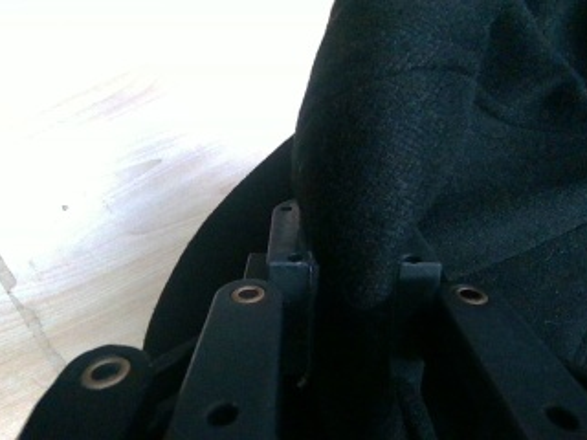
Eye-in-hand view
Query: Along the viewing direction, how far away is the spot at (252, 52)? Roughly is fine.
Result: 0.44 m
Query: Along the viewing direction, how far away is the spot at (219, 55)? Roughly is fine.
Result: 0.42 m
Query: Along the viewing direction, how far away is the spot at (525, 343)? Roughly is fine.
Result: 0.06 m
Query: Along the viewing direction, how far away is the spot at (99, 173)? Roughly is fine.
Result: 0.36 m
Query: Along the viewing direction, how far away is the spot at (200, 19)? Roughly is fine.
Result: 0.43 m
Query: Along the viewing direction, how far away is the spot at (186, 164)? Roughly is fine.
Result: 0.39 m
